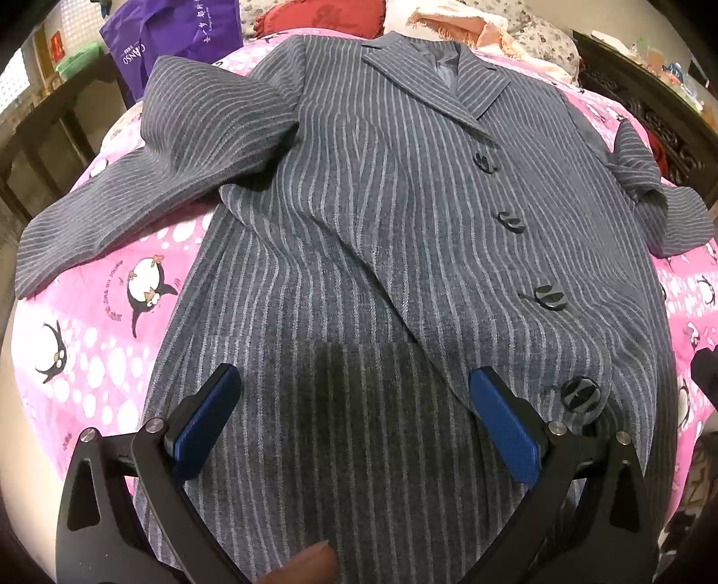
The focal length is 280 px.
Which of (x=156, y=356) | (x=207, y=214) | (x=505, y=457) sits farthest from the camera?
(x=207, y=214)

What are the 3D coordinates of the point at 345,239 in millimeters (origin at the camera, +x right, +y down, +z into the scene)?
(-4, -27, 136)

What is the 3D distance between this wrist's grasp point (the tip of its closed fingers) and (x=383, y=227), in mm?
71

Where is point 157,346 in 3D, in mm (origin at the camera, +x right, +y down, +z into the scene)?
(-116, 31, 131)

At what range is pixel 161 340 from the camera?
0.13m

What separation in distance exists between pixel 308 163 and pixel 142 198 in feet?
0.47

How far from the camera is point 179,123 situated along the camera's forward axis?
5.88 inches

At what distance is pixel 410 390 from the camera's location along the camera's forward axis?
0.378ft

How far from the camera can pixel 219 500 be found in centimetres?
8.8

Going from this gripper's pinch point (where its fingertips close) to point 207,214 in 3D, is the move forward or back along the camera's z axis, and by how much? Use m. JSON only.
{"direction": "forward", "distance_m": 0.048}

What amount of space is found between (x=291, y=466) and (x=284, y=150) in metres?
0.20

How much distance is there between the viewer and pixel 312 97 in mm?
230

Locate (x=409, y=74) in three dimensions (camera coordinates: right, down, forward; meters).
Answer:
(0.062, -0.245, 0.233)

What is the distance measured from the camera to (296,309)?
0.13 meters

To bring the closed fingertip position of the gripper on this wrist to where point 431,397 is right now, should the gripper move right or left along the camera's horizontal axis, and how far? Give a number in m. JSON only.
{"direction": "right", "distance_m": 0.035}

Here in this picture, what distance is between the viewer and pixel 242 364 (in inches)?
4.75

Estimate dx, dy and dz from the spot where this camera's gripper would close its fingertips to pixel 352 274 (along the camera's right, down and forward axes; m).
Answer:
(-0.001, -0.044, 0.005)

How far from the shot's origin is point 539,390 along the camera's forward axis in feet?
0.34

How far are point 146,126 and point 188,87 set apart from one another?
6.5 centimetres

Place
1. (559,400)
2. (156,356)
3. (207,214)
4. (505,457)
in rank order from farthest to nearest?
(207,214), (156,356), (559,400), (505,457)

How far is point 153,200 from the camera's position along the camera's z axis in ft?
0.50

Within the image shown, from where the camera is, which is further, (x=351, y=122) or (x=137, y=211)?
(x=351, y=122)

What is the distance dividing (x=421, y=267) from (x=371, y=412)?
7.3 cm

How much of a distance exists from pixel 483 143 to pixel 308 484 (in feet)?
0.91

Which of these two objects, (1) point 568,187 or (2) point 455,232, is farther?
(1) point 568,187

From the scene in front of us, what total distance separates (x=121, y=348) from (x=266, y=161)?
0.525ft

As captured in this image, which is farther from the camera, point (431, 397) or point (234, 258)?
point (234, 258)
